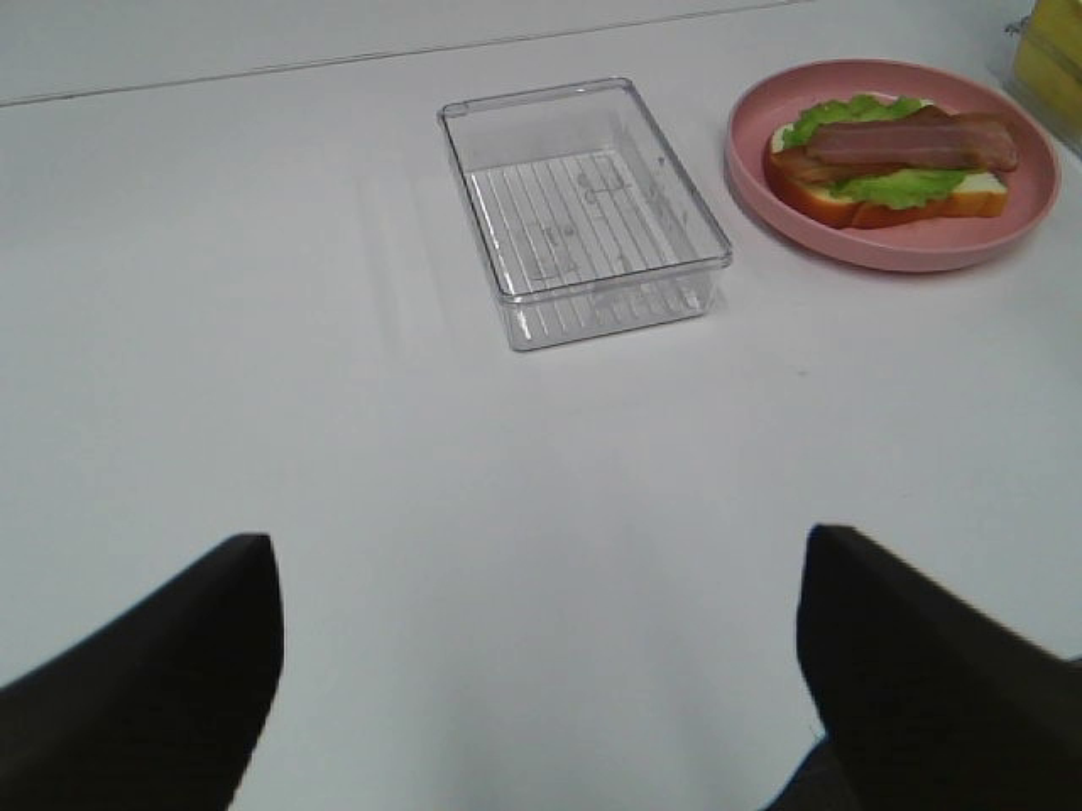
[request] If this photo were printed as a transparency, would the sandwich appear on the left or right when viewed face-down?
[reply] left
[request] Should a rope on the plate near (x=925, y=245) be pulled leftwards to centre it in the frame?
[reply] yes
